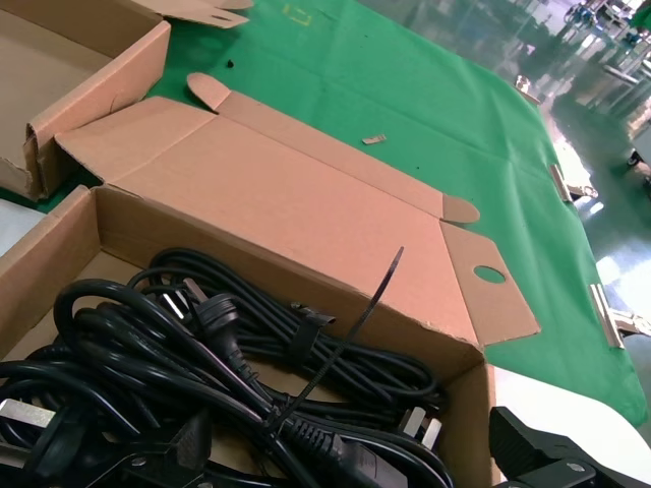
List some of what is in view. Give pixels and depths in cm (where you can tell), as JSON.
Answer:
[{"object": "cords", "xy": [204, 356]}, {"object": "box wall", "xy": [306, 276], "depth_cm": 23.2}]

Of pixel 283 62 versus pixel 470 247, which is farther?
pixel 283 62

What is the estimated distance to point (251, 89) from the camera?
404 millimetres

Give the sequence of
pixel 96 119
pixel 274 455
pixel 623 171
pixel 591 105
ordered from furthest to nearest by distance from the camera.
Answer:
pixel 591 105, pixel 623 171, pixel 96 119, pixel 274 455

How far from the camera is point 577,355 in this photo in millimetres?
364

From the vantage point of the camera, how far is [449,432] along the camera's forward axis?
0.234 m

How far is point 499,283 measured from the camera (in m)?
0.307

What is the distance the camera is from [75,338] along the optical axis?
0.164m

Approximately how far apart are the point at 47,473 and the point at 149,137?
0.202 m

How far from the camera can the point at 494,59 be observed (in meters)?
3.431

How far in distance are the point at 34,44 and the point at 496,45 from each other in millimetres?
4195

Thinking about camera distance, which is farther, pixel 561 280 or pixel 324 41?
pixel 324 41

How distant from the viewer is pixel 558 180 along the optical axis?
0.558 meters

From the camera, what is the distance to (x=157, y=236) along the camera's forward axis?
22.8 centimetres

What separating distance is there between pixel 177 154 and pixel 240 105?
0.435 feet

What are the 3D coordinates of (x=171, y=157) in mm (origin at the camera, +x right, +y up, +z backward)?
(-103, 59, -261)

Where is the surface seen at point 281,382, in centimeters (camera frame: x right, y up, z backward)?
(-2.8, -8.1, -23.6)

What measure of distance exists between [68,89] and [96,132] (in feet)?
0.333
